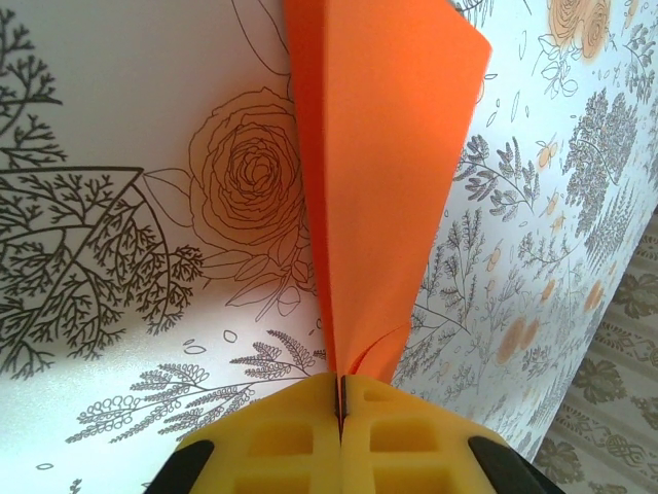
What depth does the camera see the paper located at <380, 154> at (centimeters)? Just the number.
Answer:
12.1
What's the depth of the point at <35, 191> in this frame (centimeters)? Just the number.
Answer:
7.1
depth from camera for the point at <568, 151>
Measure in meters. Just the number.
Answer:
0.240
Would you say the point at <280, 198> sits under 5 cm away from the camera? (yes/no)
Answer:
No
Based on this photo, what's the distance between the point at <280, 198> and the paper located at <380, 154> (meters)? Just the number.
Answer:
0.035
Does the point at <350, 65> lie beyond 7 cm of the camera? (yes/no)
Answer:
Yes
